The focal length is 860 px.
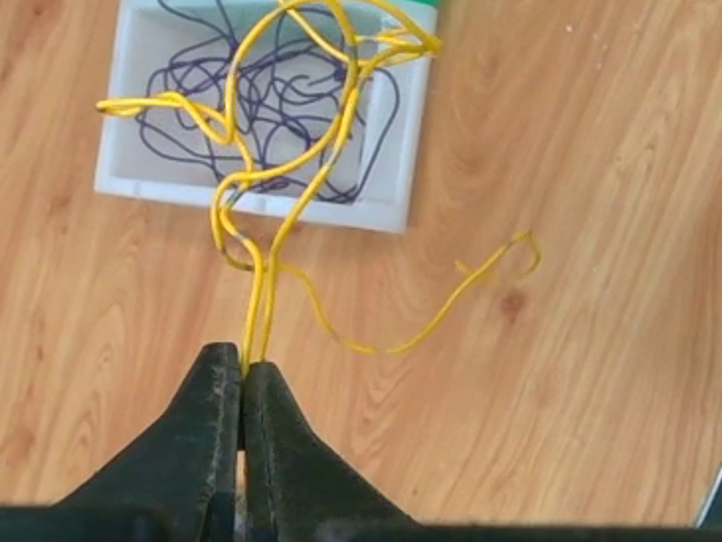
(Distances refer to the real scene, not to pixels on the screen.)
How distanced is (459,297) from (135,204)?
9.67 inches

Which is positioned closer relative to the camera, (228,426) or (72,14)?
(228,426)

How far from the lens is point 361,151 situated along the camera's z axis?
0.447m

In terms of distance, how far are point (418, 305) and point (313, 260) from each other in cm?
7.3

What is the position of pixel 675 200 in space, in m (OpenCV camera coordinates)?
(0.145, -0.033, 0.423)

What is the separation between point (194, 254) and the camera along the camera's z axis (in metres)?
0.556

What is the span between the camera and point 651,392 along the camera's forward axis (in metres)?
0.423

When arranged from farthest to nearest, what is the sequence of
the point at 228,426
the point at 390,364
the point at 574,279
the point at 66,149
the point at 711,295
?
1. the point at 66,149
2. the point at 390,364
3. the point at 574,279
4. the point at 711,295
5. the point at 228,426

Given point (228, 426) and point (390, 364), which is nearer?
point (228, 426)

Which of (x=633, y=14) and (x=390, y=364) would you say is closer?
(x=633, y=14)

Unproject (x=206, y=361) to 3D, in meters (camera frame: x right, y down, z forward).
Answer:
(-0.025, 0.014, 0.136)

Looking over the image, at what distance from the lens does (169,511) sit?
0.259 feet

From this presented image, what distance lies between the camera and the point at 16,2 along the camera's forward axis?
0.655 meters

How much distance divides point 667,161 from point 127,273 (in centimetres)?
34.9

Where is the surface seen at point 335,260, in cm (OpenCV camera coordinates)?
(-1.7, -0.6, 50.6)

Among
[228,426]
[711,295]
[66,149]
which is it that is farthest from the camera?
[66,149]

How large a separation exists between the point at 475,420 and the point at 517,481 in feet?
0.120

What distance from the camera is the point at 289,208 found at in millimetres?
432

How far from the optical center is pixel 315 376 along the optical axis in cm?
50.8

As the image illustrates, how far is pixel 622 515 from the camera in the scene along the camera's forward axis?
0.426 meters

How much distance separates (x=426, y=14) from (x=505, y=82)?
0.055 meters

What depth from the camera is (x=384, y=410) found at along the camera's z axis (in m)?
0.486

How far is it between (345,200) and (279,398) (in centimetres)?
36.6
